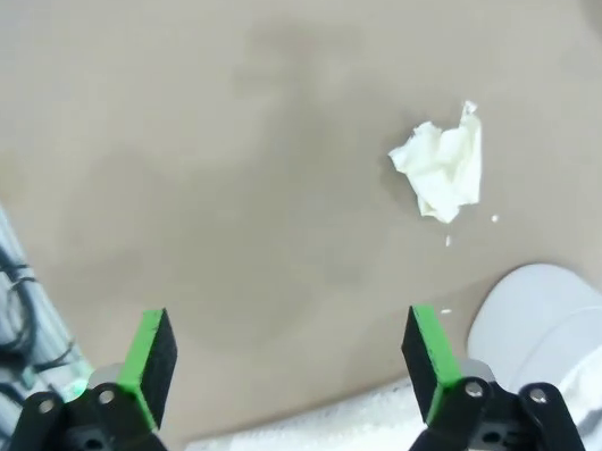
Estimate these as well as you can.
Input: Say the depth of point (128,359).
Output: 107 millimetres, roughly.
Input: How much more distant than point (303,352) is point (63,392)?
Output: Point (63,392) is 158 millimetres farther back.
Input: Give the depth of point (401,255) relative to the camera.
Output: Point (401,255) sits about 338 millimetres away.
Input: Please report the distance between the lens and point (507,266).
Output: Roughly 345 millimetres from the viewpoint.
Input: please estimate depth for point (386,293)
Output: Roughly 350 millimetres.
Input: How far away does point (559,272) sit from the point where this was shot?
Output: 324 millimetres from the camera.
